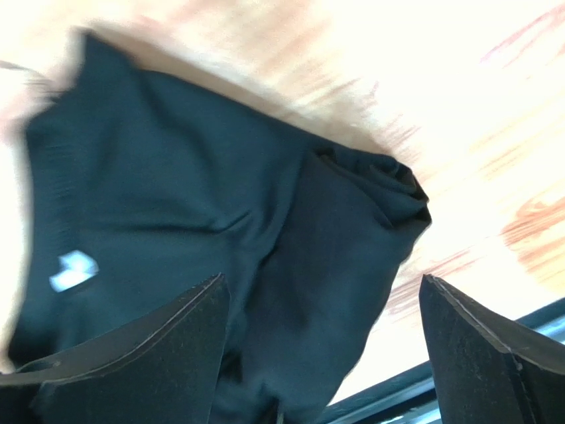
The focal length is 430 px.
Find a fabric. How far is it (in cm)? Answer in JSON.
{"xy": [191, 191], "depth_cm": 22.6}
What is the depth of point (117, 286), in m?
0.26
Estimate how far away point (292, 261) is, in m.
0.24
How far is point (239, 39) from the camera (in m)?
0.20
